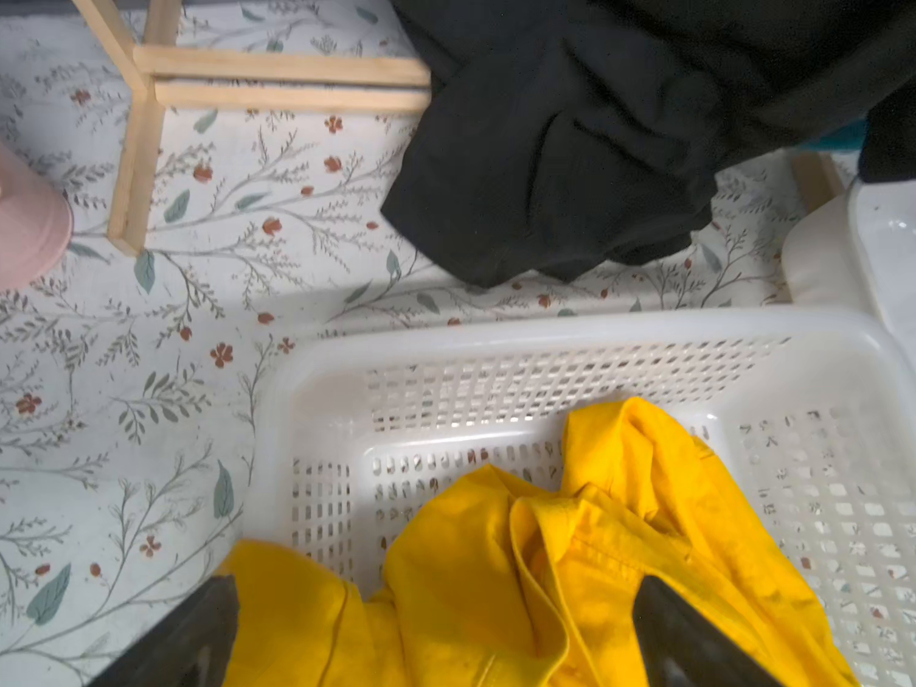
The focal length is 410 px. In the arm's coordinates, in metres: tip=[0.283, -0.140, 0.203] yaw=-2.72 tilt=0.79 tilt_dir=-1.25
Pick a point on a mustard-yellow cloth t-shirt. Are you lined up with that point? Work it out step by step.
Mustard-yellow cloth t-shirt: pixel (493, 637)
Going straight down, the gripper lands at: (403, 543)
Gap right in the image ≈ 0.042 m
Gap up in the image ≈ -0.035 m
Image right, in the arm's axes = (cos(yaw), sin(yaw)) = (cos(-2.72), sin(-2.72)) = (-0.912, -0.409)
Image up, in the arm's axes = (-sin(yaw), cos(yaw)) = (0.409, -0.912)
Move = gap right × image right + gap up × image up = 0.042 × (-0.912, -0.409) + (-0.035) × (0.409, -0.912) = (-0.053, 0.015) m
Goal = tip + move = (0.283, -0.140) + (-0.053, 0.015) = (0.230, -0.125) m
Distance to move = √((-0.053)² + 0.015²) = 0.055 m
Lined up (within 0.02 m)? 0.055 ≥ 0.02, so no
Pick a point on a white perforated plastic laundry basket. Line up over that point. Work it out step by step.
White perforated plastic laundry basket: pixel (384, 414)
Going straight down, the gripper lands at: (403, 543)
Gap right in the image ≈ -0.013 m
Gap up in the image ≈ 0.068 m
Image right, in the arm's axes = (cos(yaw), sin(yaw)) = (cos(-2.72), sin(-2.72)) = (-0.912, -0.409)
Image up, in the arm's axes = (-sin(yaw), cos(yaw)) = (0.409, -0.912)
Move = gap right × image right + gap up × image up = -0.013 × (-0.912, -0.409) + 0.068 × (0.409, -0.912) = (0.040, -0.057) m
Goal = tip + move = (0.283, -0.140) + (0.040, -0.057) = (0.323, -0.197) m
Distance to move = √(0.040² + (-0.057)²) = 0.070 m
Lined up to begin with (within 0.02 m)? 0.070 ≥ 0.02, so no
